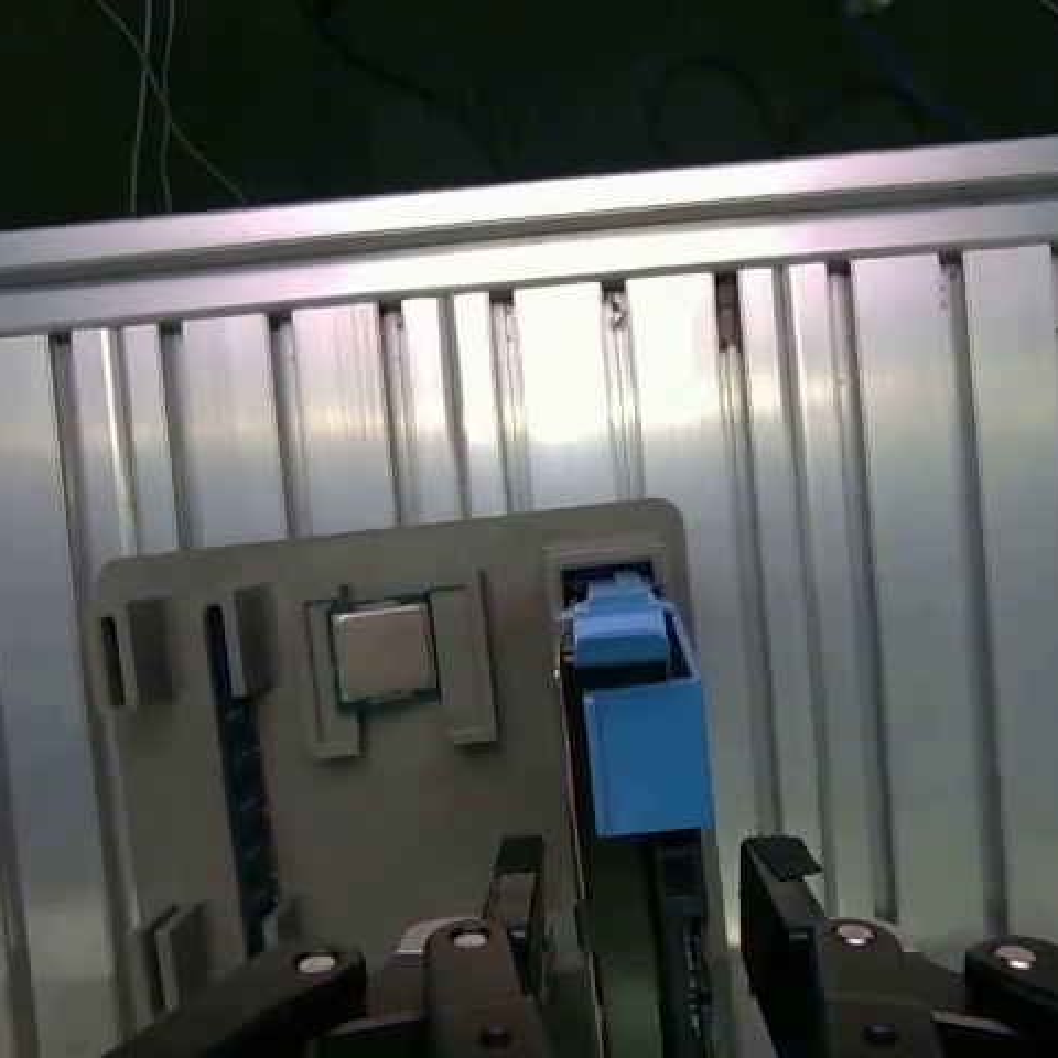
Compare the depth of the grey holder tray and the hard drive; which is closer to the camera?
The hard drive.
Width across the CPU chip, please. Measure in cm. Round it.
Around 3 cm.
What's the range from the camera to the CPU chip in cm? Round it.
Around 30 cm.
